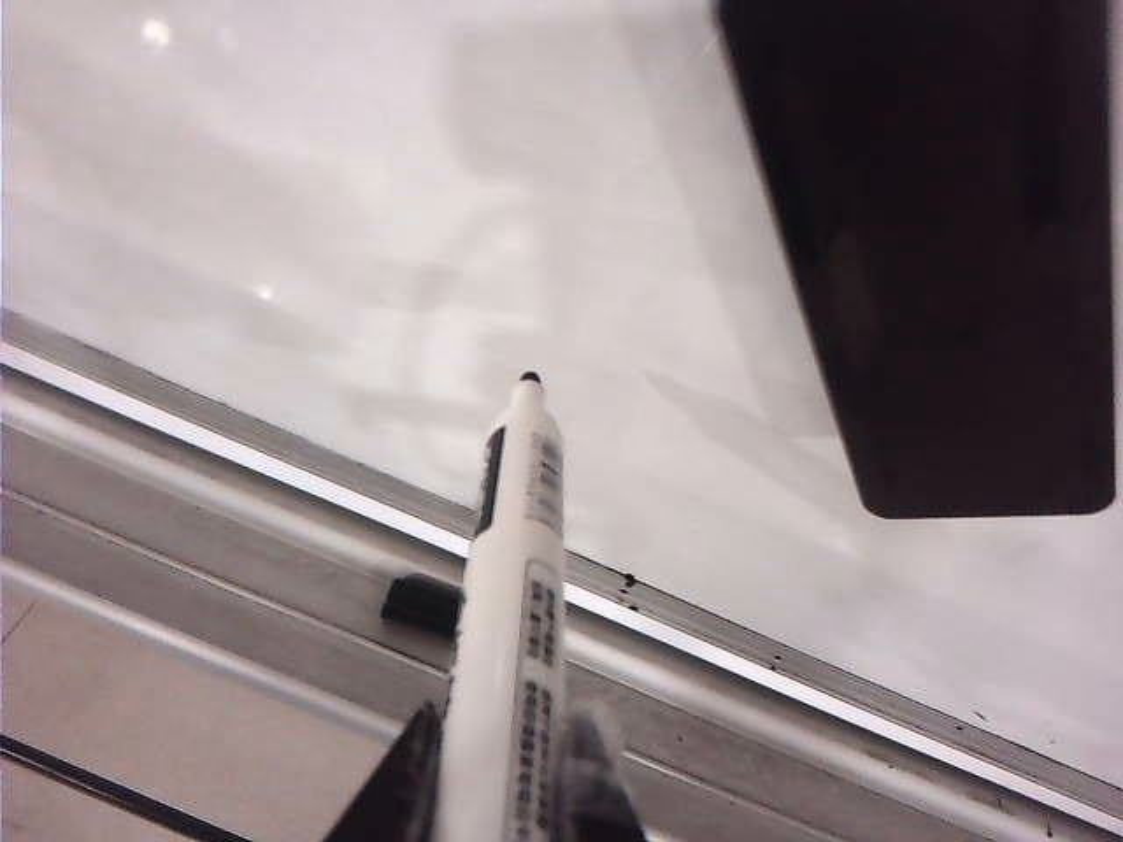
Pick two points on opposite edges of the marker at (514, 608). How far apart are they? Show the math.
Real span ≈ 1.3 cm
Edge pixels: (464, 605), (562, 612)
Span in the image = sqrt((562 - 464)^2 + (612 - 605)^2) = 98 px
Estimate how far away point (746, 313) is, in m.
0.187
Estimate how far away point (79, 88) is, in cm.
19.9
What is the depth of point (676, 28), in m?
0.145
